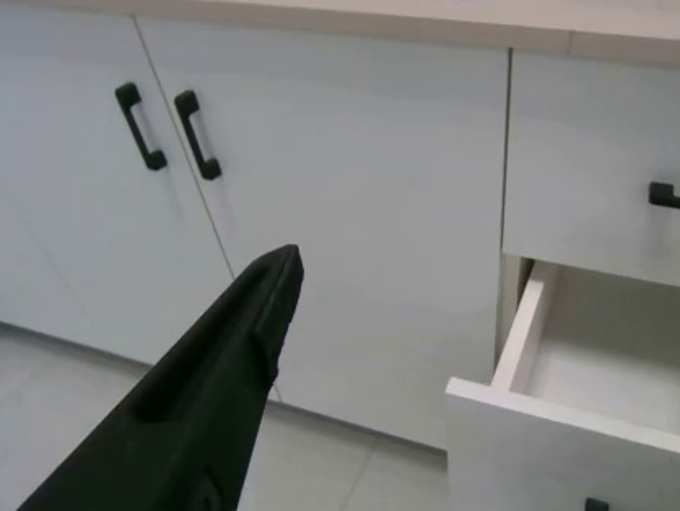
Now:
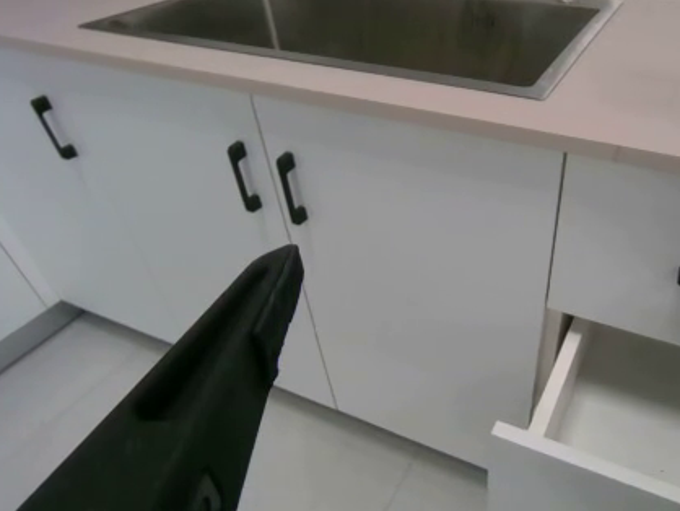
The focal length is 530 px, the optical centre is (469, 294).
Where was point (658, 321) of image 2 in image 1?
[628, 254]
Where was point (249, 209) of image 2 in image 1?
[152, 167]
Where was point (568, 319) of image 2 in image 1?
[528, 265]
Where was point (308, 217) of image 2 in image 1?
[221, 170]
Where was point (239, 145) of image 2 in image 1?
[130, 87]
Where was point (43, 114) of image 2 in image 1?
out of view
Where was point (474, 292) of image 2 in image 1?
[419, 242]
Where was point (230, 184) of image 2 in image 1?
[125, 139]
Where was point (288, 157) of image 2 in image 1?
[189, 96]
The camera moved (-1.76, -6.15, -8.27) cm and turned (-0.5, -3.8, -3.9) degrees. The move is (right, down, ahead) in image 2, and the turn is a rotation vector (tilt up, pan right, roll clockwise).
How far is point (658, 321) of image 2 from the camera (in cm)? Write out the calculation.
Match in image 1: (628, 254)
Lens distortion: small
Without the rotation = (628, 254) rotated by (0.5, 3.8, 3.9) degrees = (670, 261)
Shift in y = 261 - 321 = -60 px
Pixels from centre = 261 - 294 = -33 px
Depth = (focal length * move down - pixels from centre * move ahead) / shift = (530 * (-6.15) - (-33) * (-8.27)) / (-60) = (-3259.5 - 272.91) / (-60) = -3532.41 / (-60) = 58.9 cm
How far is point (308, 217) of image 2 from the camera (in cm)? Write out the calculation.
Match in image 1: (221, 170)
Lens distortion: small
Without the rotation = (221, 170) rotated by (0.5, 3.8, 3.9) degrees = (271, 154)
Shift in y = 154 - 217 = -63 px
Pixels from centre = 154 - 294 = -140 px
Depth = (focal length * move down - pixels from centre * move ahead) / shift = (530 * (-6.15) - (-140) * (-8.27)) / (-63) = (-3259.5 - 1157.8) / (-63) = -4417.3 / (-63) = 70.1 cm
